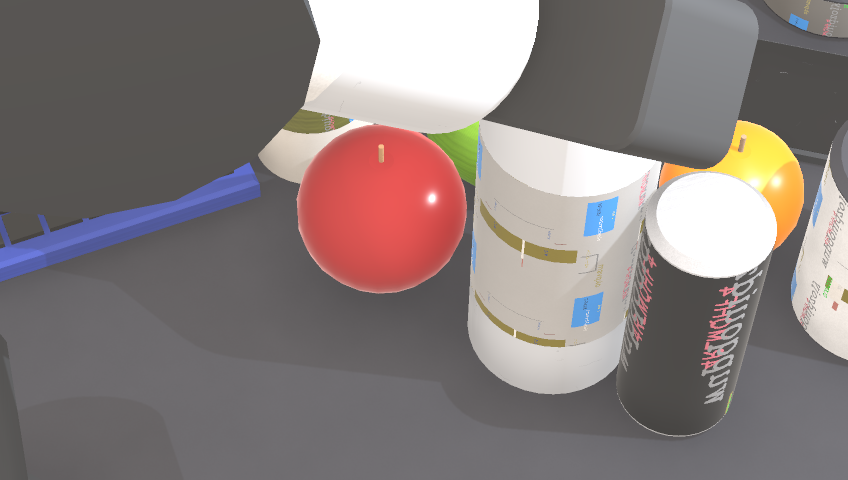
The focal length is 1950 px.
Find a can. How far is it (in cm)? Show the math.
Pixel: (693, 301)
Endpoints: (632, 287), (753, 320)
Size in the image = √((753 − 632)² + (320 − 287)²) = 125 px
Real size ≈ 5.2 cm
Depth = focal length × real size ÷ size in the image = 1950 × 5.2 ÷ 125 = 81.1 cm
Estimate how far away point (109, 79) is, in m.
0.405
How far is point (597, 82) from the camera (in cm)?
51.6
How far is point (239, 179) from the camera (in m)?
0.941
